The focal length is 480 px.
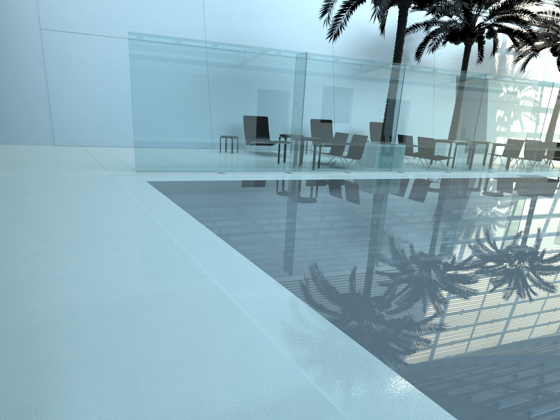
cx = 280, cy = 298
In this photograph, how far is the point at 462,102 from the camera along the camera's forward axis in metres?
13.2

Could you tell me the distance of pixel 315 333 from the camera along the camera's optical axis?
334 cm

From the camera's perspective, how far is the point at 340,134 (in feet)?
39.2

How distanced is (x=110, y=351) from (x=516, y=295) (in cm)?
352

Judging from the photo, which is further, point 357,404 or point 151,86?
point 151,86

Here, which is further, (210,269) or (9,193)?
(9,193)

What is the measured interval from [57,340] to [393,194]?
7.88 m

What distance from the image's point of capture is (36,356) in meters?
2.78

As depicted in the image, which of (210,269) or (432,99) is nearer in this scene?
(210,269)

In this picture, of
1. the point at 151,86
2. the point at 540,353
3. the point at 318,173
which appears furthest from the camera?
the point at 318,173

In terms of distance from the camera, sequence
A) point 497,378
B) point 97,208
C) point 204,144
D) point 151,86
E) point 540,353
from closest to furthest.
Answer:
1. point 497,378
2. point 540,353
3. point 97,208
4. point 151,86
5. point 204,144

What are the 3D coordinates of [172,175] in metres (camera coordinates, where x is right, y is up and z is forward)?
(-2.27, 2.60, 10.09)

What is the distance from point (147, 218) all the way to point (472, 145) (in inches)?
440

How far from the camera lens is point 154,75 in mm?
9672

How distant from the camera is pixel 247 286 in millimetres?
4126

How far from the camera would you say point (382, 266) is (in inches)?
195

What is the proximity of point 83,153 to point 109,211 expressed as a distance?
7.75 meters

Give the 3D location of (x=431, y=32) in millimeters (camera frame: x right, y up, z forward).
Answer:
(5542, 9756, 17474)

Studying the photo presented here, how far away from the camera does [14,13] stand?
13.7m

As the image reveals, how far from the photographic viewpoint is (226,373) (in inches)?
107

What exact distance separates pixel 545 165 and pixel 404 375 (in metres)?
15.7

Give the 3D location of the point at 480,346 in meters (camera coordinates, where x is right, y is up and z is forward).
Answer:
(1.40, -0.33, 3.32)

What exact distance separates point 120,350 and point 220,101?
8.83 meters
